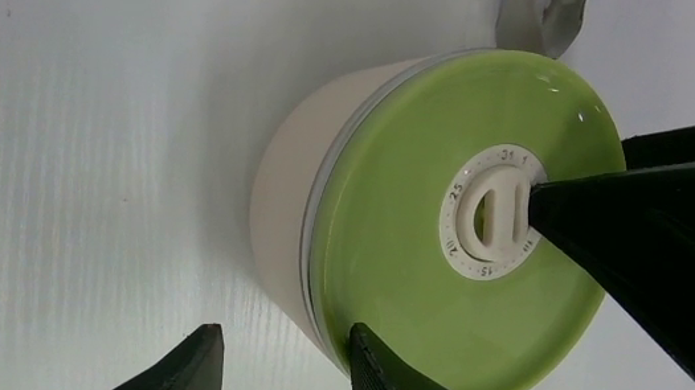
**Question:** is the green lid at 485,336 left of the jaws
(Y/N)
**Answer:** N

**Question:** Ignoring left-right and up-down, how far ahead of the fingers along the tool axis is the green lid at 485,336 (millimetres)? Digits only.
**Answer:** 11

